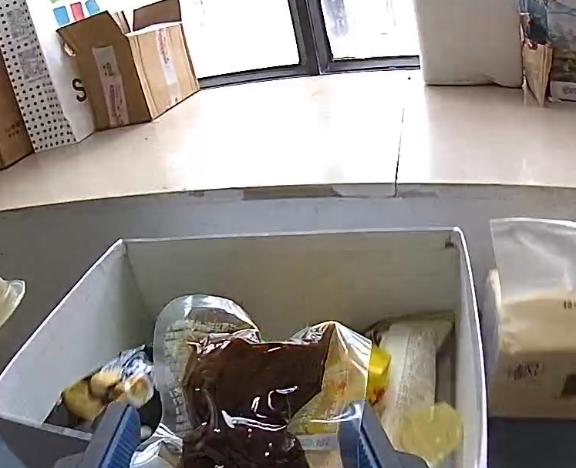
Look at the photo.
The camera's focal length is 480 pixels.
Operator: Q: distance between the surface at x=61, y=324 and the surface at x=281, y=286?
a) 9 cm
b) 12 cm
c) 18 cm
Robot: c)
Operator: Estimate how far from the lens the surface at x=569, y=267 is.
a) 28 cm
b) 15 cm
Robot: a)
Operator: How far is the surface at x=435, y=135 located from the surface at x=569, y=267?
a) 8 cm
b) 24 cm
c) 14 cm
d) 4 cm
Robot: b)
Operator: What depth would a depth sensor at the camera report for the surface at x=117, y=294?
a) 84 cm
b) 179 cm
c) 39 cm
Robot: c)
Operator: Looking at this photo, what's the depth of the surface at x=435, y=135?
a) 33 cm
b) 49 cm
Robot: b)
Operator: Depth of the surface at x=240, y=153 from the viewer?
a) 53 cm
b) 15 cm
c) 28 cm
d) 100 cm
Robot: a)
